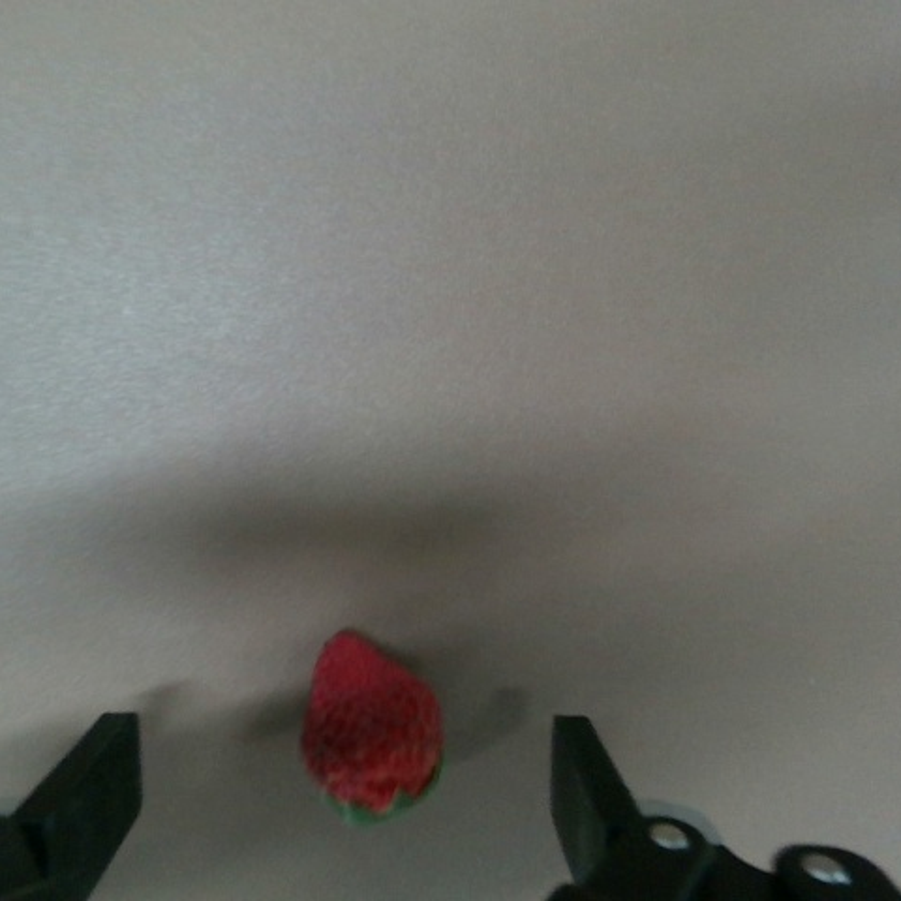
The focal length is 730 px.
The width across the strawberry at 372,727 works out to 3.3 centimetres.
